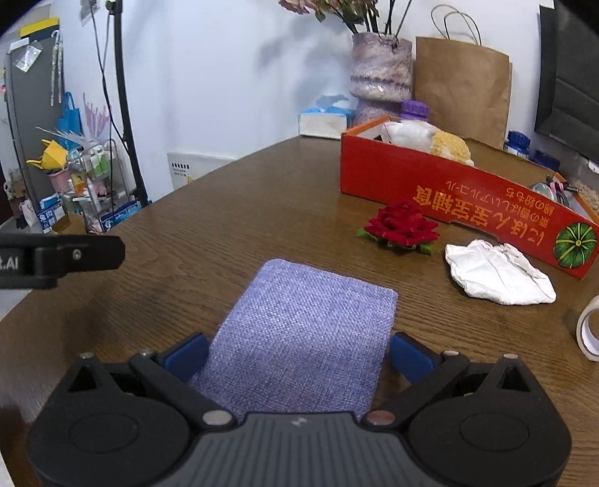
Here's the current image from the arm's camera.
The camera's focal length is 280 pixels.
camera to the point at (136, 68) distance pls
Approx. 0.831 meters.
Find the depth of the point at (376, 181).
Approx. 0.278 meters.
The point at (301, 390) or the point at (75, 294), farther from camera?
The point at (75, 294).
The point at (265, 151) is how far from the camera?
Approx. 0.448 meters.
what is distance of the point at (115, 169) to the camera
Approx. 1.306 meters.
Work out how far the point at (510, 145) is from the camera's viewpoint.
Approx. 0.402 meters.
